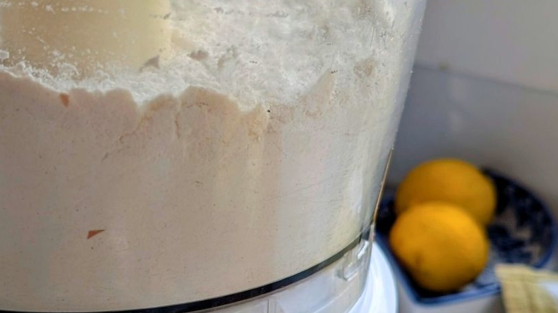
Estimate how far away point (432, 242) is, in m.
0.605
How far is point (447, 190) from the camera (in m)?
0.665
